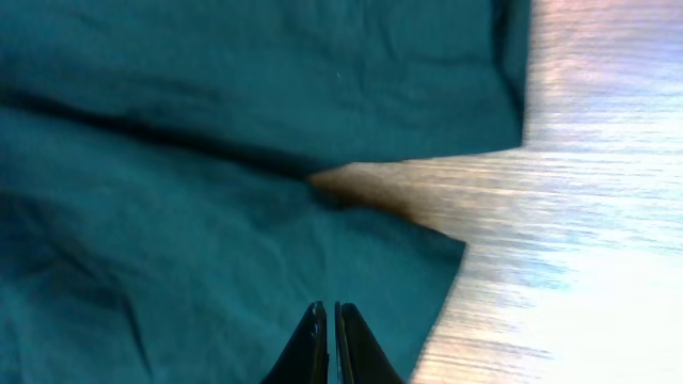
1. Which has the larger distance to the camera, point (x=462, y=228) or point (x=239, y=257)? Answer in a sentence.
Comparing how far point (x=462, y=228) and point (x=239, y=257) are from the camera, the farther is point (x=239, y=257).
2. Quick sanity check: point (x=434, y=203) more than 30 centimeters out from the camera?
Nope.
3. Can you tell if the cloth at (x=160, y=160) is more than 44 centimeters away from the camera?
Nope.
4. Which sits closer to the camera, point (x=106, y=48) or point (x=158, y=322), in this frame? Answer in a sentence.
Of point (x=106, y=48) and point (x=158, y=322), nearest the camera position is point (x=106, y=48).
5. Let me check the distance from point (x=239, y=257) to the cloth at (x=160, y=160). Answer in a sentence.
From point (x=239, y=257) to the cloth at (x=160, y=160) it is 6.6 centimeters.
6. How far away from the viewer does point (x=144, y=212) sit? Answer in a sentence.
Point (x=144, y=212) has a depth from the camera of 19.2 centimeters.
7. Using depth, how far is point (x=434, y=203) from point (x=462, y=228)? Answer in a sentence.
Point (x=434, y=203) and point (x=462, y=228) are 1.8 centimeters apart.
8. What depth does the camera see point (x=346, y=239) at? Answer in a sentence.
The depth of point (x=346, y=239) is 16.7 centimeters.
